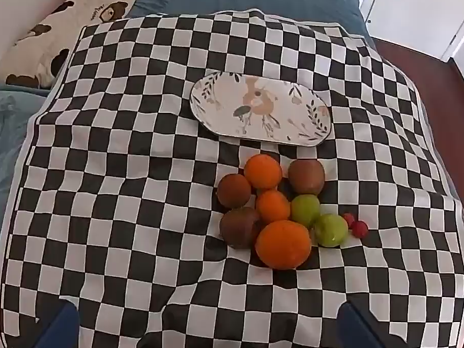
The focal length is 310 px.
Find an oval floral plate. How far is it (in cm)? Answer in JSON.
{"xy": [260, 108], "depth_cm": 58.2}
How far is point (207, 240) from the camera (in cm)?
49.2
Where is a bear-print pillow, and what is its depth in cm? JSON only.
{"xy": [74, 17], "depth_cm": 108.4}
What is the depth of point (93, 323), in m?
0.408
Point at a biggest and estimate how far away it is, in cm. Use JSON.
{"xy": [283, 244], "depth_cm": 44.5}
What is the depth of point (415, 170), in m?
0.513
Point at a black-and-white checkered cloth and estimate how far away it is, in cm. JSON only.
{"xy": [124, 190], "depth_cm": 49.8}
